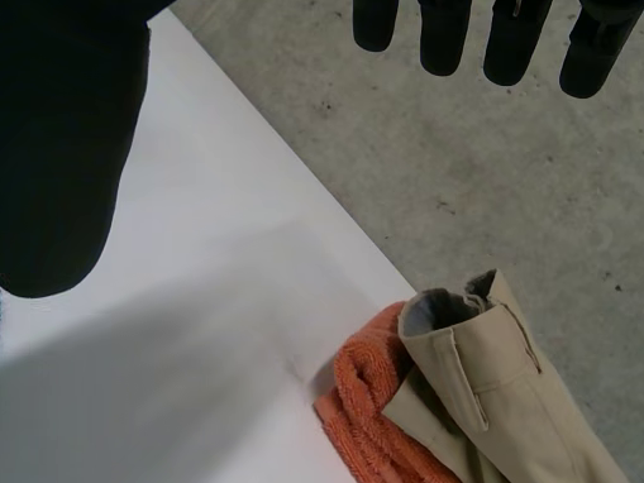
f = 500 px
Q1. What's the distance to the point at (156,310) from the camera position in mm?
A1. From the lens, the point at (156,310) is about 274 mm away.

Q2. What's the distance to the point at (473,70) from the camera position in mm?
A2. From the lens, the point at (473,70) is about 619 mm away.

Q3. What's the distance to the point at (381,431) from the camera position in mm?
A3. From the lens, the point at (381,431) is about 294 mm away.

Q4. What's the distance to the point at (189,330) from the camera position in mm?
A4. From the lens, the point at (189,330) is about 282 mm away.

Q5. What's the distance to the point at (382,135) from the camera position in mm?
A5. From the lens, the point at (382,135) is about 667 mm away.

